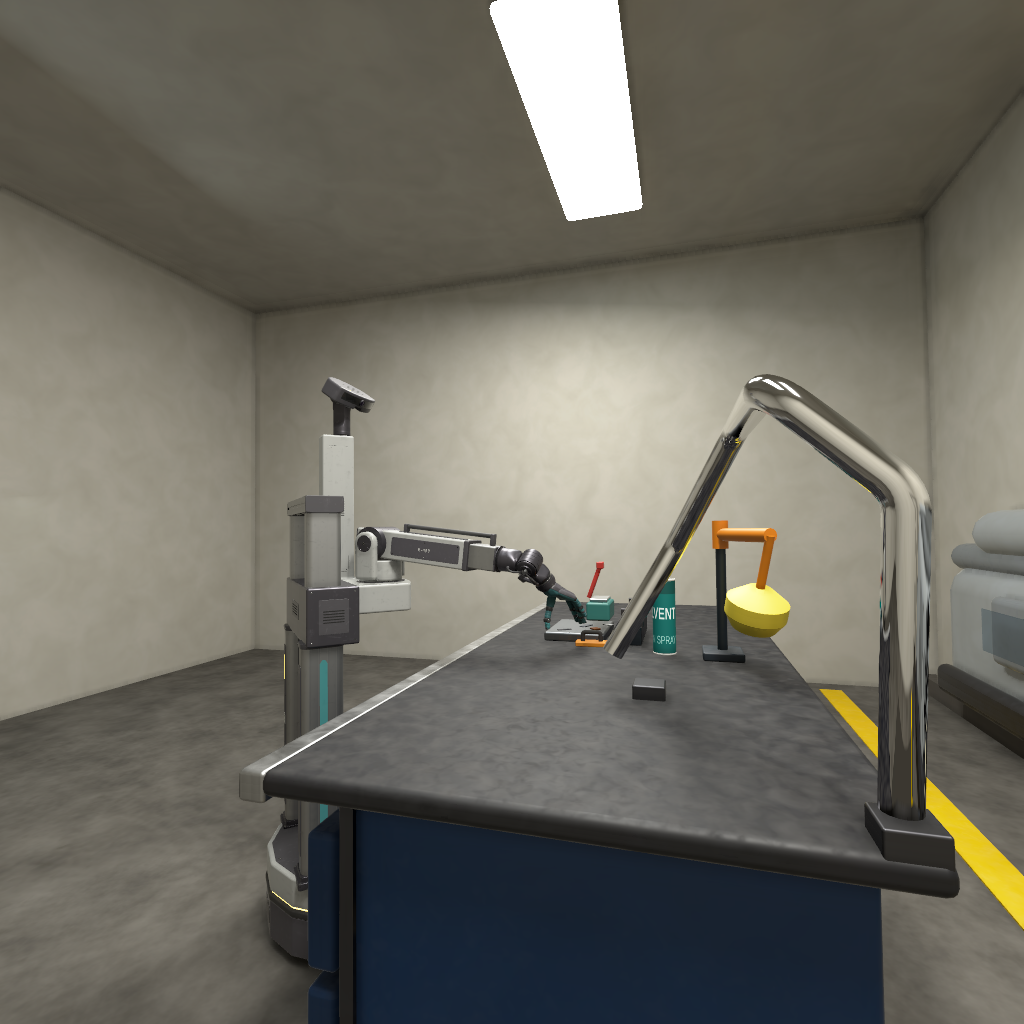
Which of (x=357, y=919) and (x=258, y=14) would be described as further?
(x=258, y=14)

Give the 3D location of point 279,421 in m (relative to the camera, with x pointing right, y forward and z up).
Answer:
(-2.467, 5.983, 0.960)

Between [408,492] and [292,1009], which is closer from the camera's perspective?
[292,1009]

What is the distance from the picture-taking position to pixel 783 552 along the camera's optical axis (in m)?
4.55

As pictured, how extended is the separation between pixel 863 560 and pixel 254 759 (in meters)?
4.45

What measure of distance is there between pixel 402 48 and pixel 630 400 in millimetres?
2976

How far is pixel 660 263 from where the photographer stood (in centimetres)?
488.6

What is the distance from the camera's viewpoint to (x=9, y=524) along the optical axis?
3.83m

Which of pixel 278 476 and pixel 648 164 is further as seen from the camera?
pixel 278 476

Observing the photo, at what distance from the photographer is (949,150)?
355.6 centimetres

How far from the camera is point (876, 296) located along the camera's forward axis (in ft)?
14.45

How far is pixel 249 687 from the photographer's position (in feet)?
14.77

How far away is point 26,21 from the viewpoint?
2.59m

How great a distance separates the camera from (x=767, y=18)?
2619 millimetres

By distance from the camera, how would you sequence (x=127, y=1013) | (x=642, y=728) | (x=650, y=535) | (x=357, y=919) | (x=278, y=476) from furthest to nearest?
(x=278, y=476) > (x=650, y=535) > (x=127, y=1013) > (x=642, y=728) > (x=357, y=919)

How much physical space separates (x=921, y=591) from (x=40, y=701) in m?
5.23

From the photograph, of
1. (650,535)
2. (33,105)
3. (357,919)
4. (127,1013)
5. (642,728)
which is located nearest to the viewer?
(357,919)

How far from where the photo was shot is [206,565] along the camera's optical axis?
17.760ft

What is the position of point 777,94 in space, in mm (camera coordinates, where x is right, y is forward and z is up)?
(1451, 3080, 2281)

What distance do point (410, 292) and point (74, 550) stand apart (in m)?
3.62

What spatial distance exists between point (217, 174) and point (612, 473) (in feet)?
11.87

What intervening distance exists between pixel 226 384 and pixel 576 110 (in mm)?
4261

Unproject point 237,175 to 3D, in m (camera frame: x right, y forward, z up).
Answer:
(-1.817, 3.731, 2.227)
